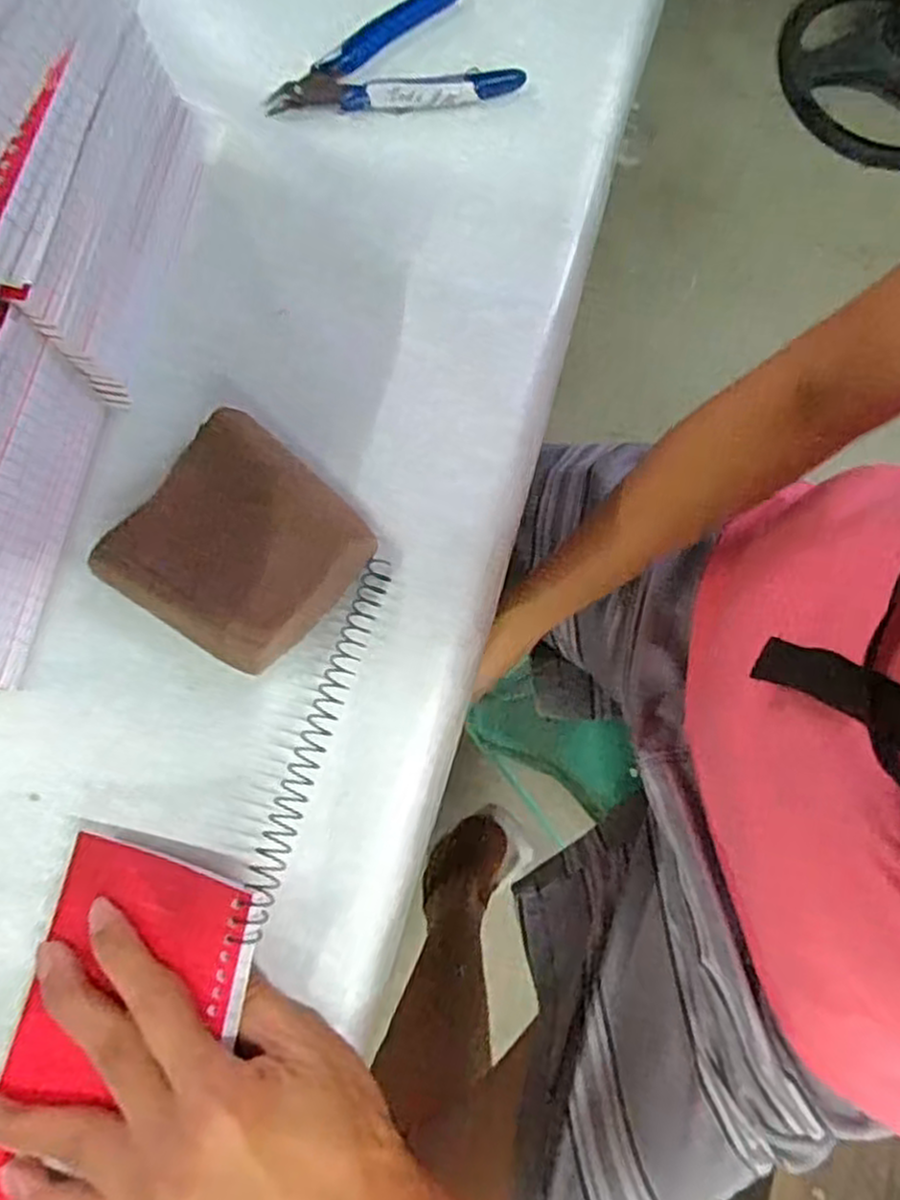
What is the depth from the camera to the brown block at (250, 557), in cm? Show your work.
Edges: (310, 468), (168, 627)
Physical size parallel to the image plane ≈ 9.1 cm
Size in the image = √((310 - 168)² + (627 - 468)²) = 213 px
Focal length ≈ 750 px
Distance from the camera = focal length · physical size / size in the image = 750 · 9.1 / 213 = 32.0 cm
